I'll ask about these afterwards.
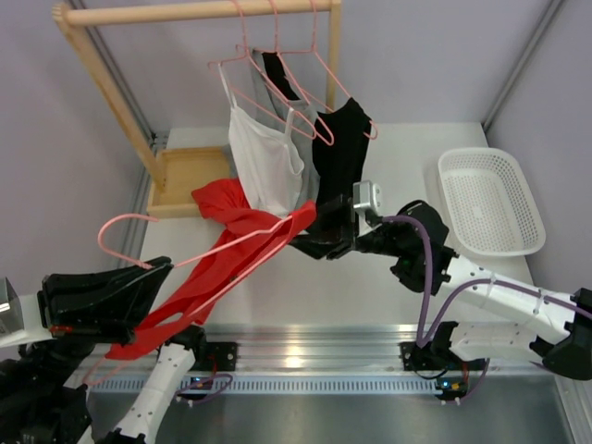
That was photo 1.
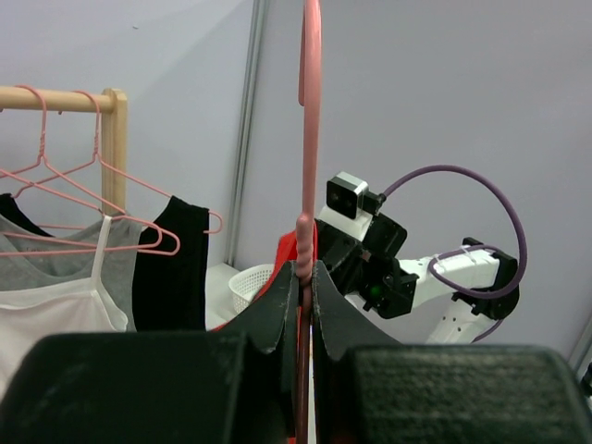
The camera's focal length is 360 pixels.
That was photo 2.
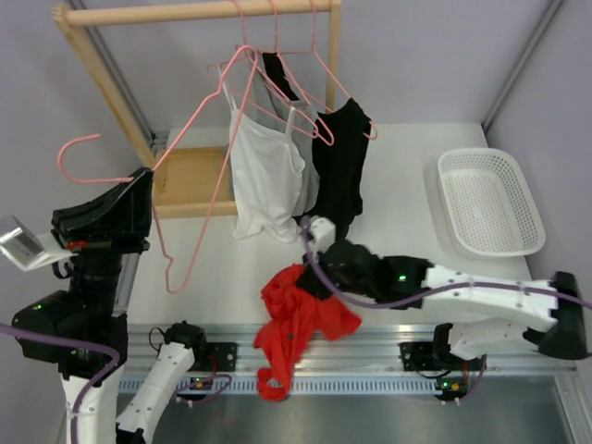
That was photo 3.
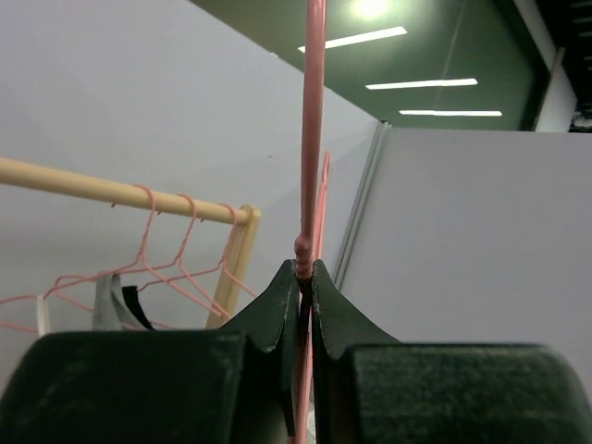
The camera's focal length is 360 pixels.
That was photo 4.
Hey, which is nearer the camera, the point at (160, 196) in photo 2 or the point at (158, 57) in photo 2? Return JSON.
{"result": "point at (158, 57) in photo 2"}
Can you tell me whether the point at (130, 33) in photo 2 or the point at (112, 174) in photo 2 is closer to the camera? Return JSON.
{"result": "point at (112, 174) in photo 2"}
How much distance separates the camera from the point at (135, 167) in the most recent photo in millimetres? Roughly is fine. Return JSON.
{"result_mm": 709}
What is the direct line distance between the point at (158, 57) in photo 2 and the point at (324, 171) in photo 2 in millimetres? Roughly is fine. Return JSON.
{"result_mm": 518}
